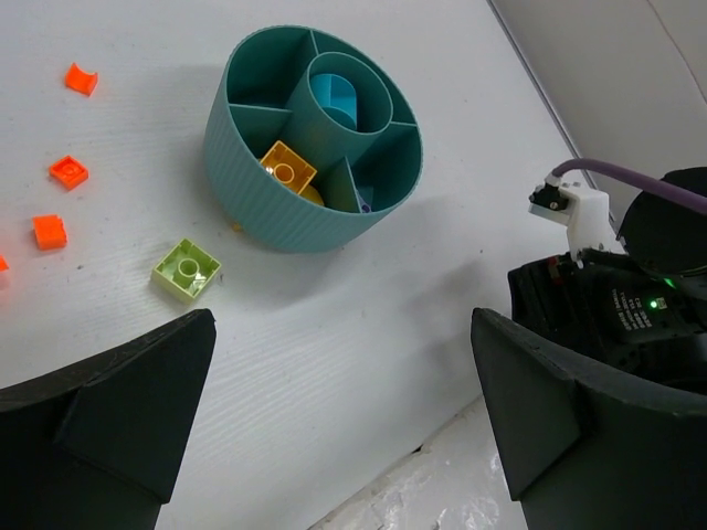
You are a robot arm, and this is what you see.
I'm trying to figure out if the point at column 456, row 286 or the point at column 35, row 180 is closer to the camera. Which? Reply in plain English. The point at column 35, row 180 sits closer.
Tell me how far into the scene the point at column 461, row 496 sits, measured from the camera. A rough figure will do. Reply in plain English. Maybe 14 in.
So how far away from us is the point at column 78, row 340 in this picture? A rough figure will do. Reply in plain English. I'd say 10 in.
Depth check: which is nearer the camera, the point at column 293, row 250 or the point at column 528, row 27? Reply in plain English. The point at column 293, row 250 is nearer the lens.
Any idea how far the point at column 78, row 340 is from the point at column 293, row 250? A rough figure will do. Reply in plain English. They're about 6 in apart.
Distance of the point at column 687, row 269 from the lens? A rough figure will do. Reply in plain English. Maybe 8 in.
